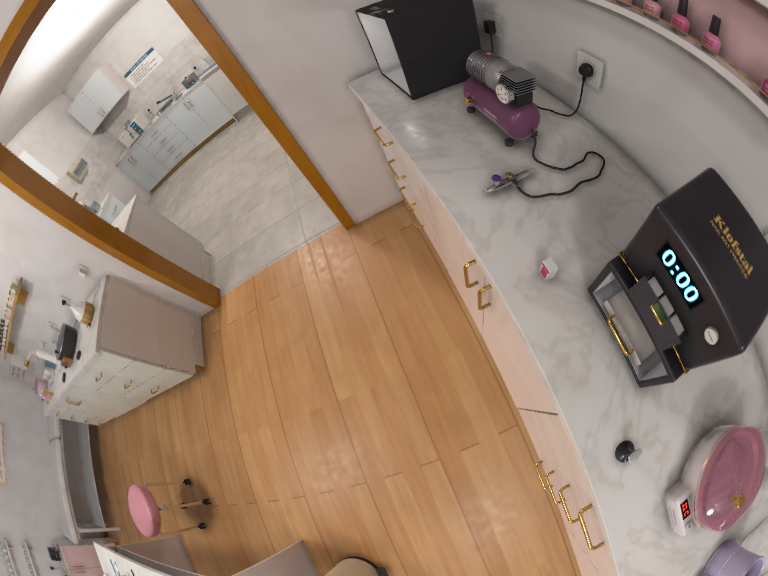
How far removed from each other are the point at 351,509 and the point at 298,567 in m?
0.475

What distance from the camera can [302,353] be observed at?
5.106 ft

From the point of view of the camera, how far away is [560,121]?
0.598 meters

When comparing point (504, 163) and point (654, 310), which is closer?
point (654, 310)

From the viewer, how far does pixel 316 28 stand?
0.746 metres

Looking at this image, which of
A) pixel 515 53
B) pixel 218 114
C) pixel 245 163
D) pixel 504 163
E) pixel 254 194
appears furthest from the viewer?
pixel 218 114

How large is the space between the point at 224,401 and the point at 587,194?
6.812 feet

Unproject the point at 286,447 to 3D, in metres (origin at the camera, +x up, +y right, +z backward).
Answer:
(-0.876, -0.536, -1.369)

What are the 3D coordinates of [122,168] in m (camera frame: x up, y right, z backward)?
(1.785, -3.907, -2.820)

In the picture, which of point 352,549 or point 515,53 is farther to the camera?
point 352,549

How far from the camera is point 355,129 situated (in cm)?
121.2

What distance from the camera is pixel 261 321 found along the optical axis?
1.733 meters

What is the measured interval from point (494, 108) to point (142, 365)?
205.7 cm

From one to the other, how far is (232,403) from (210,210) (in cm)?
192.3

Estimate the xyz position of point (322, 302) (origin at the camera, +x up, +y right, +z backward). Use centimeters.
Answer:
(-8.3, -35.3, -164.0)

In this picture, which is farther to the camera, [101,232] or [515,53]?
[101,232]

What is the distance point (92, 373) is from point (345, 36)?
2.289 meters

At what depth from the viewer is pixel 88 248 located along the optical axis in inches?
39.51

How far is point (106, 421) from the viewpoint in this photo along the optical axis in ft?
6.044

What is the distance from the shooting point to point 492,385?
47.16 inches

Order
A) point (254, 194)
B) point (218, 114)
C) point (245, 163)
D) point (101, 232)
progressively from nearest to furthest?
point (101, 232) → point (254, 194) → point (245, 163) → point (218, 114)

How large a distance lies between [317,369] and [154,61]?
453.3 cm

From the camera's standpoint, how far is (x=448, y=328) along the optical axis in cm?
136.3
